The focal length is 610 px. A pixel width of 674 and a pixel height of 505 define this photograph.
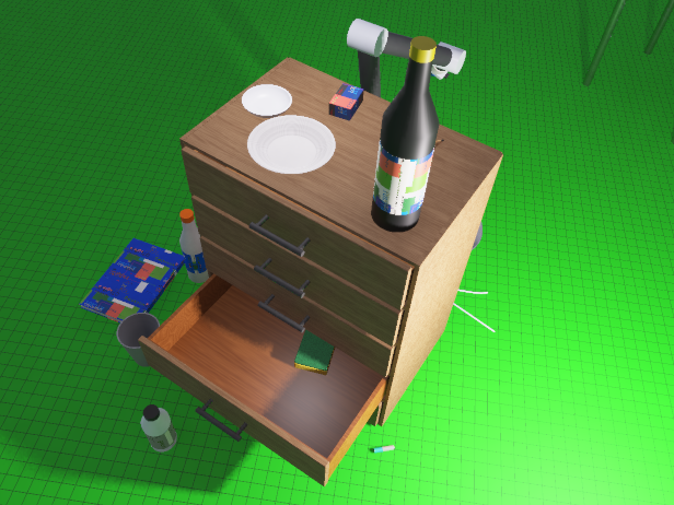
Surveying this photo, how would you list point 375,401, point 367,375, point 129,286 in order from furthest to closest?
point 129,286 > point 367,375 > point 375,401

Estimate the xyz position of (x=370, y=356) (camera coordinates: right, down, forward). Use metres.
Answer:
(0.063, 0.195, 1.132)

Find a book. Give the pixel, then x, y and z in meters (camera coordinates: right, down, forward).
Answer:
[134, 281], at (-0.508, 0.073, 1.543)

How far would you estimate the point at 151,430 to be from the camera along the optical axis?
1.215 metres

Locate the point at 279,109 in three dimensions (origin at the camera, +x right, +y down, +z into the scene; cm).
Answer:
(-10.2, -25.6, 108.9)

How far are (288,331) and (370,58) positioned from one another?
61.4 centimetres

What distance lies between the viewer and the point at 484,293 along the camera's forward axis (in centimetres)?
157.7

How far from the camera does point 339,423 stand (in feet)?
3.980

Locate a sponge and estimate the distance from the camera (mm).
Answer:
(314, 354), 1278 mm

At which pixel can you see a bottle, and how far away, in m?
(406, 144), 0.787 m

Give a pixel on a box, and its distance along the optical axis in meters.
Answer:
(346, 102), 1.073 meters

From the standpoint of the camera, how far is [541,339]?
59.00 inches

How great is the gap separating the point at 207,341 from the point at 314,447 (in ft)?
1.082

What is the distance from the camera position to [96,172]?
70.89 inches

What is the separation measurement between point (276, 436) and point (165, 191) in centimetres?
91.7

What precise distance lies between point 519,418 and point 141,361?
86.2cm

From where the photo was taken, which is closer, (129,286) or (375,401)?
(375,401)

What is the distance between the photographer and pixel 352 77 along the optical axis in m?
2.146

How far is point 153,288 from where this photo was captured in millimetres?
1533

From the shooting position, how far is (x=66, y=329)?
146.9 cm
